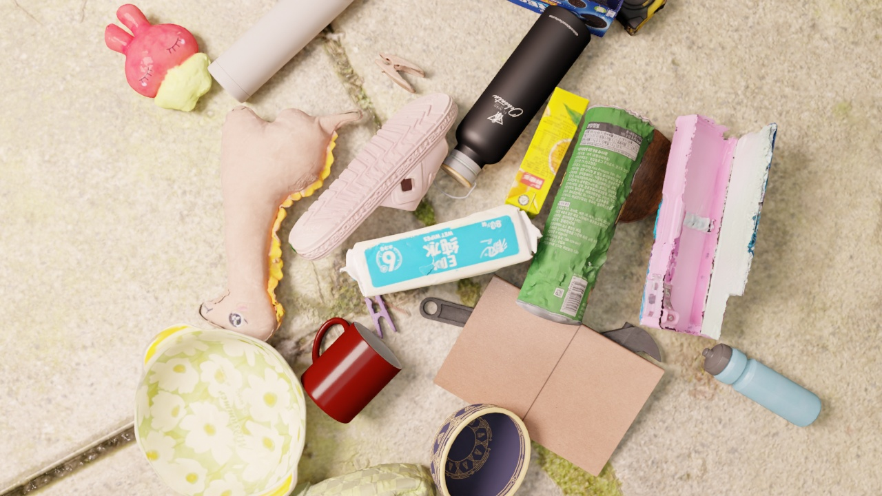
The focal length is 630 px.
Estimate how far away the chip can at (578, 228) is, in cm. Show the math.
Edge pixels: (625, 110), (543, 317)
Real span across the line of sight ≈ 23.0 cm
Span in the image = √((625 - 543)² + (317 - 110)²) = 223 px
Distance from the camera = focal length × real span / span in the image = 630 × 23.0 / 223 = 65.0 cm
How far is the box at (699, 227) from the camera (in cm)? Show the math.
Edge pixels: (722, 126), (681, 332)
Real span across the line of sight ≈ 21.8 cm
Span in the image = √((722 - 681)² + (332 - 126)²) = 210 px
Distance from the camera = focal length × real span / span in the image = 630 × 21.8 / 210 = 65.4 cm
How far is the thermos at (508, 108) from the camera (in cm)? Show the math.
Edge pixels: (576, 14), (454, 177)
Real span across the line of sight ≈ 22.3 cm
Span in the image = √((576 - 454)² + (177 - 14)²) = 204 px
Distance from the camera = focal length × real span / span in the image = 630 × 22.3 / 204 = 68.9 cm
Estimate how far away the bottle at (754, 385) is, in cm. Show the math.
Edge pixels: (703, 350), (818, 416)
Real span across the line of sight ≈ 14.3 cm
Span in the image = √((818 - 703)² + (416 - 350)²) = 133 px
Distance from the camera = focal length × real span / span in the image = 630 × 14.3 / 133 = 67.7 cm
